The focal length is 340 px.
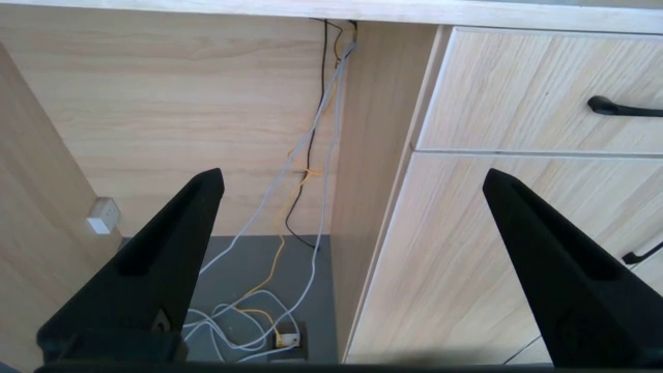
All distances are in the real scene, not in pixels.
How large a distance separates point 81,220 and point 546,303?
1235mm

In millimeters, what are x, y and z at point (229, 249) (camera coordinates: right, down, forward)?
(-357, 199, 1216)

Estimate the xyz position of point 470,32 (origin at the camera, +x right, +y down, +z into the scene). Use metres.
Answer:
(0.117, -0.134, 0.280)

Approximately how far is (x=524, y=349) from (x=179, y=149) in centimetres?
107.3

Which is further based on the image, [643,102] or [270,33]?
[270,33]

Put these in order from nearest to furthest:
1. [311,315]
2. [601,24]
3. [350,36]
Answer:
[601,24] → [350,36] → [311,315]

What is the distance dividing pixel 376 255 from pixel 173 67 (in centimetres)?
65.3

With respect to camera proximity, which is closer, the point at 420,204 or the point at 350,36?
the point at 420,204

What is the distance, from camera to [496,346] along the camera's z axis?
0.826 m

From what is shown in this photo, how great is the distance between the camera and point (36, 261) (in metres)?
0.853

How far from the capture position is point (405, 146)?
39.1 centimetres

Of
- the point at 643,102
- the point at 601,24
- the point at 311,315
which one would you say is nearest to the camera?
the point at 601,24

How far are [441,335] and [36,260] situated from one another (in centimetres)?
100.3

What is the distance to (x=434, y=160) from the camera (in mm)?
382

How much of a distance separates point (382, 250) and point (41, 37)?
0.858 m

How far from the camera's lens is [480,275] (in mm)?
572

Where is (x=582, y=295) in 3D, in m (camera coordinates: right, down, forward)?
(0.059, 0.024, 0.079)

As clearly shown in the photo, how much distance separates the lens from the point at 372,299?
621 millimetres

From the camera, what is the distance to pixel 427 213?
0.451m

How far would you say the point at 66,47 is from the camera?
757mm

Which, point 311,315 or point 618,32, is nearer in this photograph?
point 618,32

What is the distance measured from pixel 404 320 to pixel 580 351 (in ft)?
2.151

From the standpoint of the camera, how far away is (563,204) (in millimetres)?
447
